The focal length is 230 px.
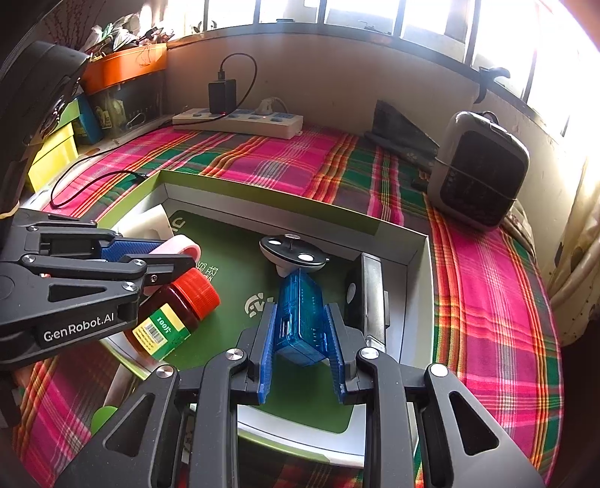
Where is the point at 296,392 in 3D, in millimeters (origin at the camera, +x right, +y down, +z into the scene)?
(-1, 76, 109)

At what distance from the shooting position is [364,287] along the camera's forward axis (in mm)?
124

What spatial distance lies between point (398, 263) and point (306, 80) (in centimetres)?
38.6

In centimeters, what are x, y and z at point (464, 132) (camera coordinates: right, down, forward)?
(17.8, -12.8, 17.5)

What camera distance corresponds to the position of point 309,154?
30.6 cm

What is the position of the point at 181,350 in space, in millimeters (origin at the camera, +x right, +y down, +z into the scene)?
(-69, 58, 115)

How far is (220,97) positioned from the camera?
333 millimetres

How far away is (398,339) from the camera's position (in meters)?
0.133

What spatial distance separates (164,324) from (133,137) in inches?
19.34

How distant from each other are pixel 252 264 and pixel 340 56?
0.401 m

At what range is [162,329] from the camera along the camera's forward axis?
0.334 feet

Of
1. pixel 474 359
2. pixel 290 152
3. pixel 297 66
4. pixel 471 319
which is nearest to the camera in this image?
pixel 474 359

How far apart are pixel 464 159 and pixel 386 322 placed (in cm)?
20.6

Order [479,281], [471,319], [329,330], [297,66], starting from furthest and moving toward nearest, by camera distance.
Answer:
[297,66] > [479,281] > [471,319] > [329,330]

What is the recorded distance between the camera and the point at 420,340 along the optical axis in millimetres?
109

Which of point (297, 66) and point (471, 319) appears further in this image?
point (297, 66)

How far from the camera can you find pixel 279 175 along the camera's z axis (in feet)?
0.826

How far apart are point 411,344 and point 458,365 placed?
0.054 metres

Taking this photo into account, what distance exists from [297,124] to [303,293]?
1.085 feet

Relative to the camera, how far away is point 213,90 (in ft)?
1.059

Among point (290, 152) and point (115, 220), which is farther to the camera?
point (290, 152)

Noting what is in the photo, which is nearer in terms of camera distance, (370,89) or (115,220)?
(115,220)

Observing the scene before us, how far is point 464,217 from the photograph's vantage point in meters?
0.227
